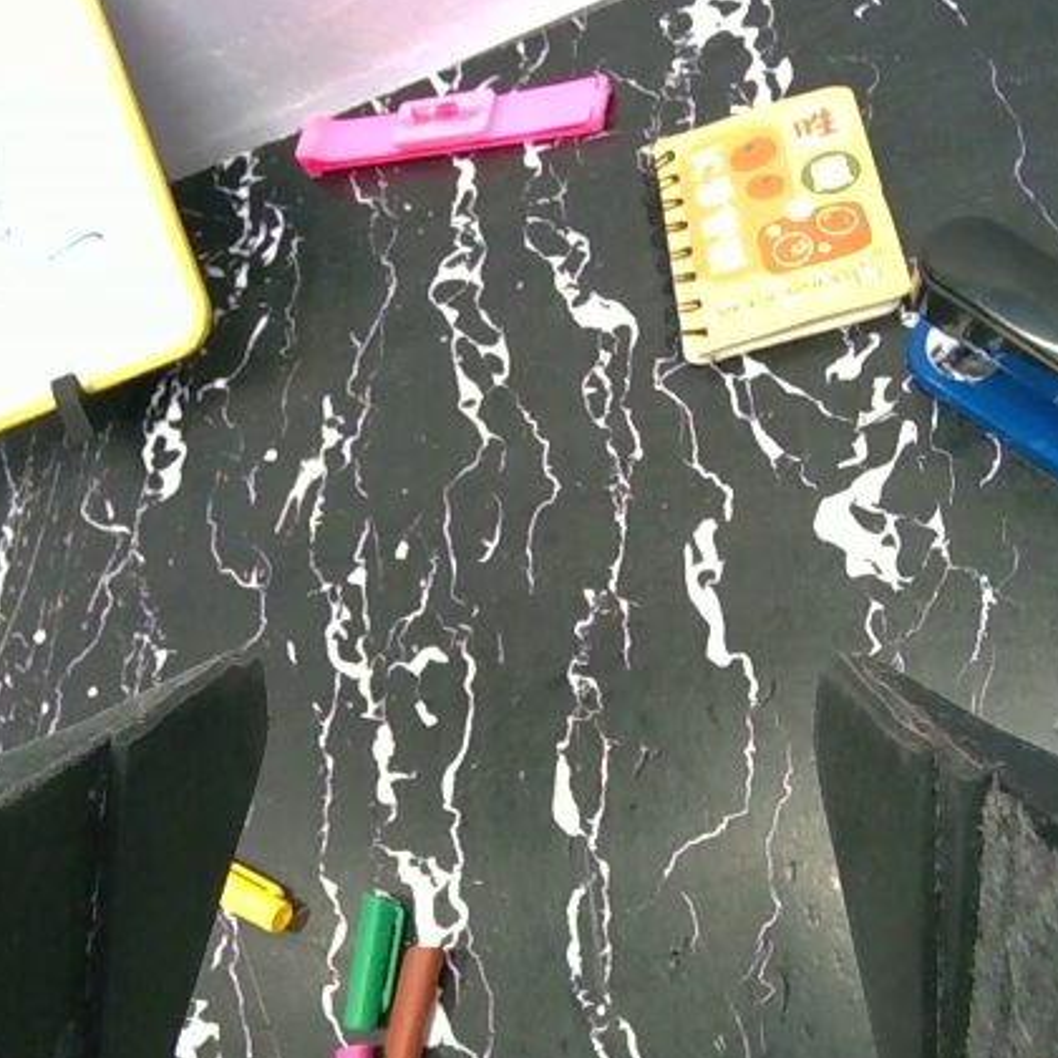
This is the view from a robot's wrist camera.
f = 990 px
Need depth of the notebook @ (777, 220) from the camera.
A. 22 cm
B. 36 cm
B. 36 cm
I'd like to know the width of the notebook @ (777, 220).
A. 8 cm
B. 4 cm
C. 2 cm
A. 8 cm
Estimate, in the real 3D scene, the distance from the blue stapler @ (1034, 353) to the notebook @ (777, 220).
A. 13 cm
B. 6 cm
A. 13 cm
